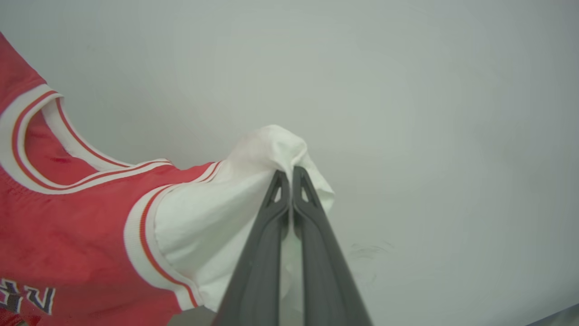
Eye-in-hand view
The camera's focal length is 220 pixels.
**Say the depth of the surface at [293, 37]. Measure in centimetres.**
37.0

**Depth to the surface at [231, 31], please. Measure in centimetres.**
37.0

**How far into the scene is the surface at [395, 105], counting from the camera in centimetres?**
39.0

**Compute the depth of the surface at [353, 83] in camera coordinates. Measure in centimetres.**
38.7

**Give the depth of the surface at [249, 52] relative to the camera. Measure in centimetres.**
38.3

